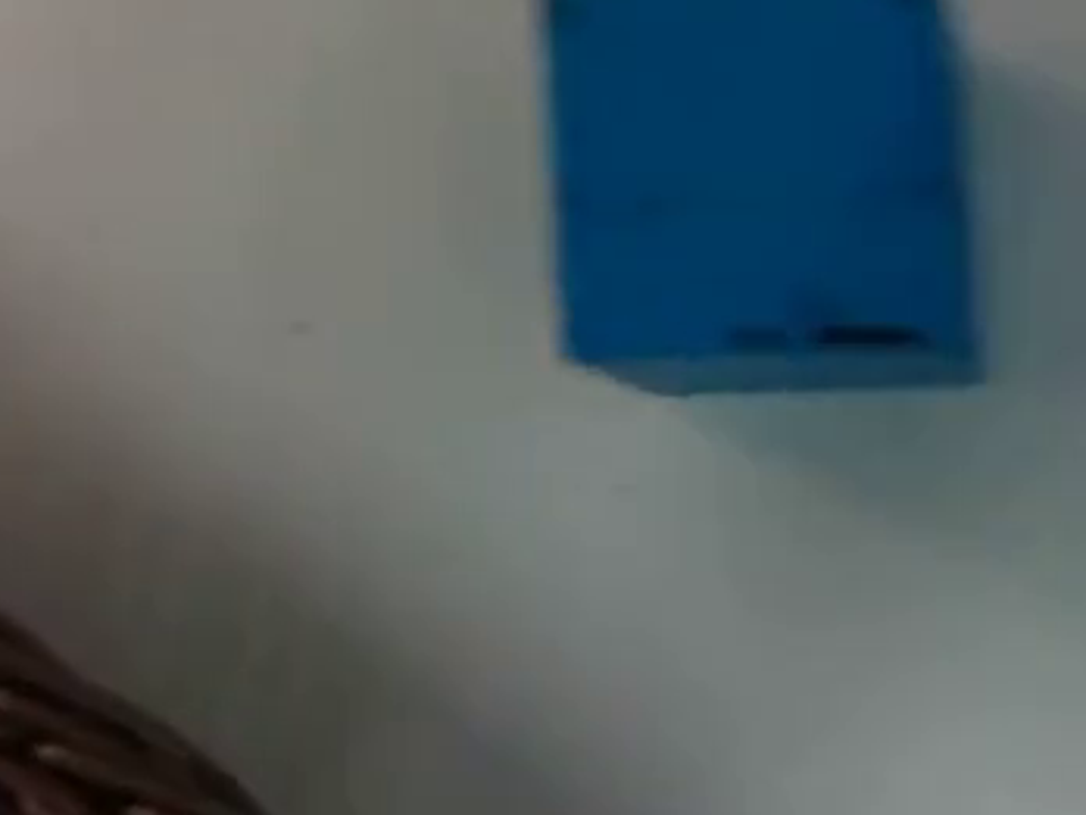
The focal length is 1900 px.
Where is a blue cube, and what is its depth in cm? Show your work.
Location: (759, 160)
Endpoints: (555, 189), (966, 160)
Size in pixels = √((966 − 555)² + (189 − 160)²) = 412 px
Real size ≈ 5.0 cm
Distance from the camera = focal length × real size / size in pixels = 1900 × 5.0 / 412 = 23.1 cm
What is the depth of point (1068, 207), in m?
0.269
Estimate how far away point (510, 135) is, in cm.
28.3
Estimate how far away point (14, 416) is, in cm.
29.4
